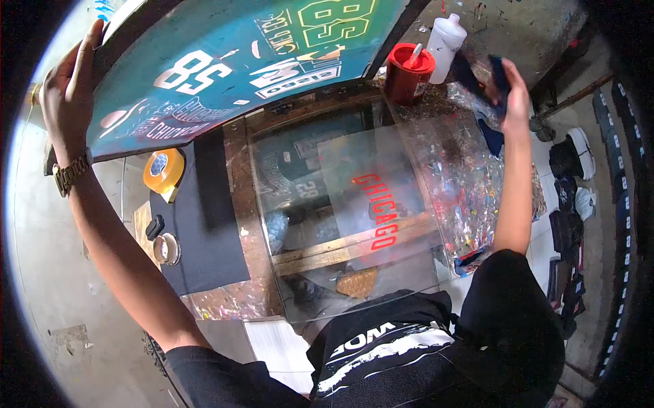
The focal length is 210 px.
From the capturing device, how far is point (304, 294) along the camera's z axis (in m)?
0.46

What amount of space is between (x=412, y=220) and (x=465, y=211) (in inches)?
5.53

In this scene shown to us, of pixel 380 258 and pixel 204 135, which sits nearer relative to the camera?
pixel 380 258

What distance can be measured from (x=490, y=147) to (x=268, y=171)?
0.71m

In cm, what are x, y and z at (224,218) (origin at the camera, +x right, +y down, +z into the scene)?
(-27.4, 2.8, 49.7)

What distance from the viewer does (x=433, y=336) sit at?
0.23 meters

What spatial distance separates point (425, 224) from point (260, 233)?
0.39 meters

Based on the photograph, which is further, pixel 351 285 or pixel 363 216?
pixel 351 285

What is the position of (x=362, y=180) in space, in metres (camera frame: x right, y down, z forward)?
(0.073, -0.061, 0.468)

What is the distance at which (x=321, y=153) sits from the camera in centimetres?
68.1

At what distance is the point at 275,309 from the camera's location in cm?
45.4

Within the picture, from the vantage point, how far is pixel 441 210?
439 mm

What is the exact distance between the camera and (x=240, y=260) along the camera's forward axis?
1.569 feet

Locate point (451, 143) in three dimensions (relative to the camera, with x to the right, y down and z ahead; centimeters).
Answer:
(31.1, -16.5, 45.6)

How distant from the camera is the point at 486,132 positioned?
17.38 inches

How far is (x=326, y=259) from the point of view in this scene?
46.4 cm

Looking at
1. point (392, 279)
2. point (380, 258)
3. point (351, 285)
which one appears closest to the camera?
point (380, 258)

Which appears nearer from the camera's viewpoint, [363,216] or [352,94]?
[363,216]

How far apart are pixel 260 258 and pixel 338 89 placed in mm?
478

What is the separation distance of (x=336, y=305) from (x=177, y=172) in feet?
2.07

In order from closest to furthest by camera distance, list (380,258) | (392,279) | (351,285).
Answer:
(380,258) → (392,279) → (351,285)

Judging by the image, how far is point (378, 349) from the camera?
240 millimetres

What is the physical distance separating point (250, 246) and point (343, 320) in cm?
28.2
